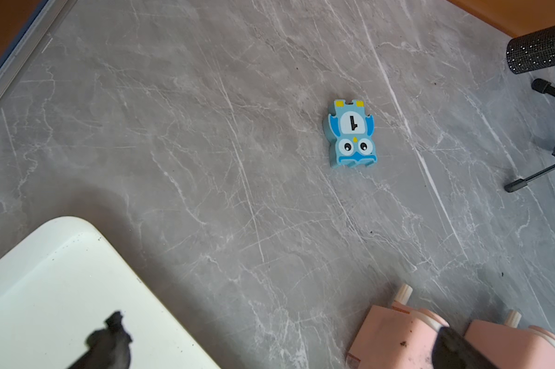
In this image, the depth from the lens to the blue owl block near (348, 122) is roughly 34.2 centimeters.
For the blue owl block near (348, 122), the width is 5.4 centimeters.
